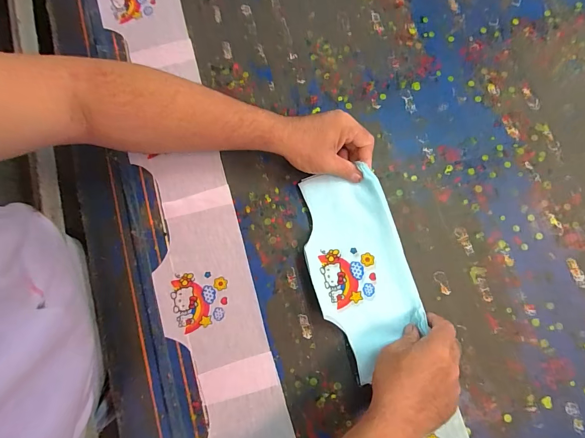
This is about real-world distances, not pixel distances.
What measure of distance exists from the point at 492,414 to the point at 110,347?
1.708ft

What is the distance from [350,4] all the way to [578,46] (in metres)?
0.373

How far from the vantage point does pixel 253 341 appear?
44.9 centimetres

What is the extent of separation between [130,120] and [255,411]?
395 millimetres

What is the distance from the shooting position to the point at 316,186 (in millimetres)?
475

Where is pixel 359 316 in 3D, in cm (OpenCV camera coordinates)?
(9.0, 13.1, 44.3)

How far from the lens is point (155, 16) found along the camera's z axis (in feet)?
1.821

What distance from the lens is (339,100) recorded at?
1.718ft

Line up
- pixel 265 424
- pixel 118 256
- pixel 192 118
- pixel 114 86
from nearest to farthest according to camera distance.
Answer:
pixel 114 86 < pixel 192 118 < pixel 265 424 < pixel 118 256

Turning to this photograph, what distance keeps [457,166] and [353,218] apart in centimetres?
18.3

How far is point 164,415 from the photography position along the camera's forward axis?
1.439 feet

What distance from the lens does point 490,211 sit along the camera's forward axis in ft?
1.592

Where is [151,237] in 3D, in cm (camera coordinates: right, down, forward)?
(-20.6, 2.7, 48.5)

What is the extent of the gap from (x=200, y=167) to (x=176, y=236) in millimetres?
110

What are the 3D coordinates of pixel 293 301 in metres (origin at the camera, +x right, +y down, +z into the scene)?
(0.001, 0.116, 0.464)

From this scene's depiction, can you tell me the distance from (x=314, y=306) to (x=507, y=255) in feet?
0.935

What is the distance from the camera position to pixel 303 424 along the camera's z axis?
0.429m

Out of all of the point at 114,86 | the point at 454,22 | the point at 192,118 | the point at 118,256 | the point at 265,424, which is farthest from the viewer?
the point at 454,22

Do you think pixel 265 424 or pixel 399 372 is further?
pixel 265 424

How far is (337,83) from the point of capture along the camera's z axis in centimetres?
52.9

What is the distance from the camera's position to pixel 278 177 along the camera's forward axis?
49.9cm

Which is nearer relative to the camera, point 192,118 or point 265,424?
point 192,118

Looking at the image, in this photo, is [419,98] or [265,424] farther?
[419,98]
